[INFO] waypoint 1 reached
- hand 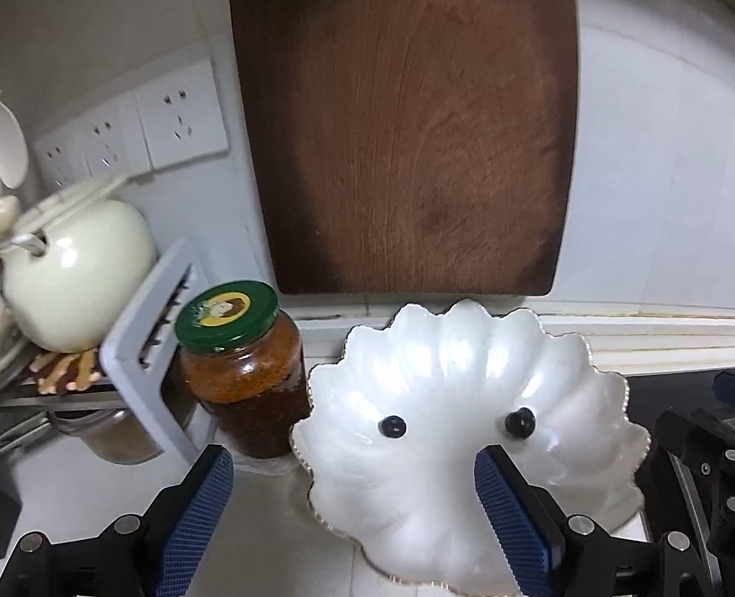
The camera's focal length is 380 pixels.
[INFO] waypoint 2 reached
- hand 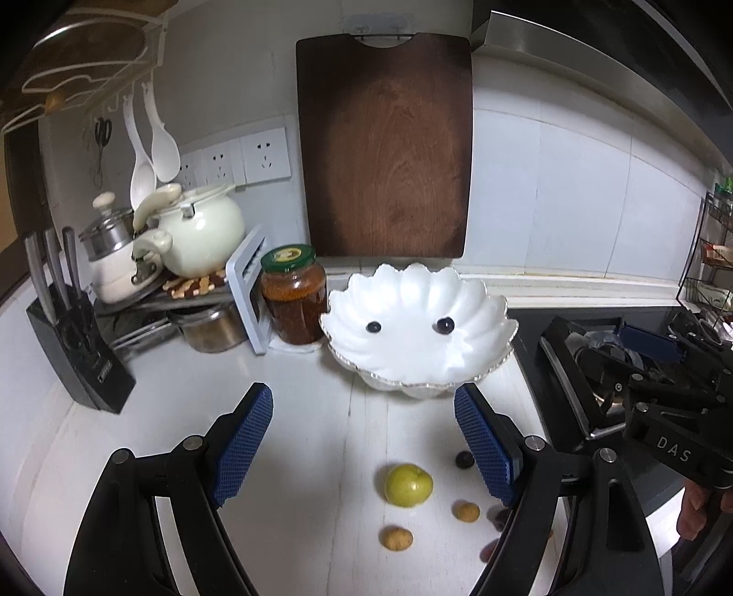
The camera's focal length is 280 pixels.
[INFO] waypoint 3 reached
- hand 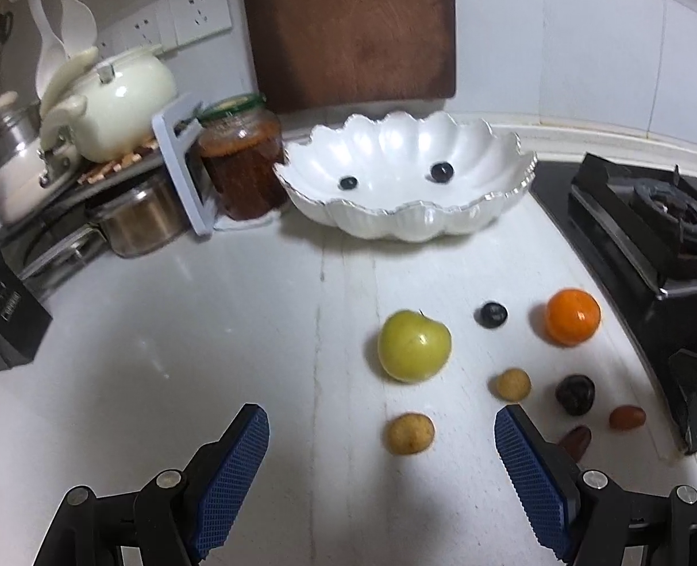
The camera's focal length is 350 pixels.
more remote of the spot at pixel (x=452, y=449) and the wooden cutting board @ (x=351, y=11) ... the wooden cutting board @ (x=351, y=11)
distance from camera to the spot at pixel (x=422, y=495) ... 17.3 centimetres
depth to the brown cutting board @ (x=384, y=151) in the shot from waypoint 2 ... 37.8 centimetres
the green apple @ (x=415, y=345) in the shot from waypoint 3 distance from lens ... 20.5 centimetres
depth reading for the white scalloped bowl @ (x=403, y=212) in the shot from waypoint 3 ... 27.0 centimetres
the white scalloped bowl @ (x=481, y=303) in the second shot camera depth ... 44.2 centimetres
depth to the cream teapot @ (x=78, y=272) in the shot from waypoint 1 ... 22.5 centimetres
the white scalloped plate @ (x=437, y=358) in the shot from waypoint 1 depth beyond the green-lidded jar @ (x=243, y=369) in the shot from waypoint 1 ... 11.8 centimetres
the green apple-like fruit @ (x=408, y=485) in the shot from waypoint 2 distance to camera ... 22.1 centimetres
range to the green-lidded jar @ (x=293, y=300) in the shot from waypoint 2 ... 38.7 centimetres
